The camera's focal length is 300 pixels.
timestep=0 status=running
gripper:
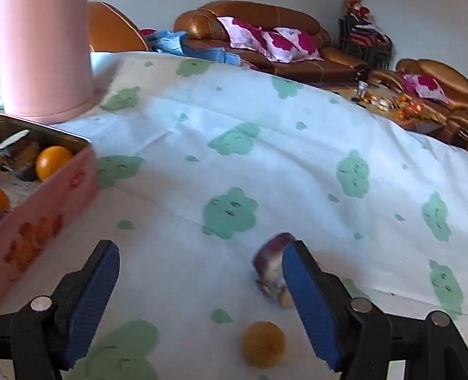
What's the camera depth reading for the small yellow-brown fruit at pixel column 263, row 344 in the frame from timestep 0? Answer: Depth: 144 mm.
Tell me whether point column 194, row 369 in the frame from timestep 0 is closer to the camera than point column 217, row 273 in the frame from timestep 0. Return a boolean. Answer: True
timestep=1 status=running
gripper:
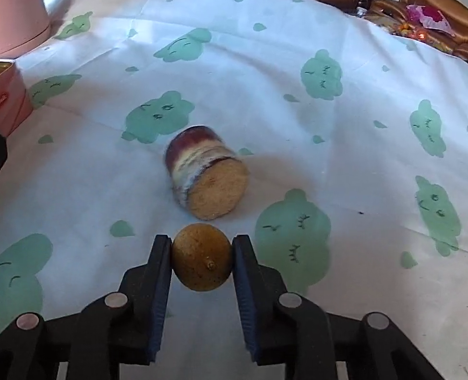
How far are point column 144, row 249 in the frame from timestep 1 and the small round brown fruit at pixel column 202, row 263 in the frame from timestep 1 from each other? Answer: 46 mm
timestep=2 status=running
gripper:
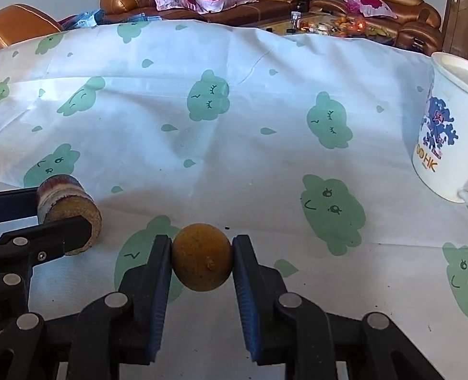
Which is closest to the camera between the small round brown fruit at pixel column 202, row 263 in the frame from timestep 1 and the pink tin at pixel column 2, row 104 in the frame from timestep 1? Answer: Closer: the small round brown fruit
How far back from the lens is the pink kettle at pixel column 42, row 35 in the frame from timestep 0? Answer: About 253 mm from the camera.
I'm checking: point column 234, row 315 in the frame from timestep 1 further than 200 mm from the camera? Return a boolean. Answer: False
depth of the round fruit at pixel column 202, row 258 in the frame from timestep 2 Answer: That's 108 mm.
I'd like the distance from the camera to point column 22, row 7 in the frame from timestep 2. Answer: Point column 22, row 7 in the frame from timestep 2 sits about 934 mm away.
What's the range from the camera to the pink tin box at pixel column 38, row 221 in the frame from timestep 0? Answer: Depth: 166 mm.
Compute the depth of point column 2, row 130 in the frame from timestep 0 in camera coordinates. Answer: Close to 241 mm.
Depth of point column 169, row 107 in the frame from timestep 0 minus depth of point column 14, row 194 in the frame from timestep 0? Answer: 158 mm behind.
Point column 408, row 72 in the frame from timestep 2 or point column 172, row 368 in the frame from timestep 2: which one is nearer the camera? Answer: Closer: point column 172, row 368 in the frame from timestep 2
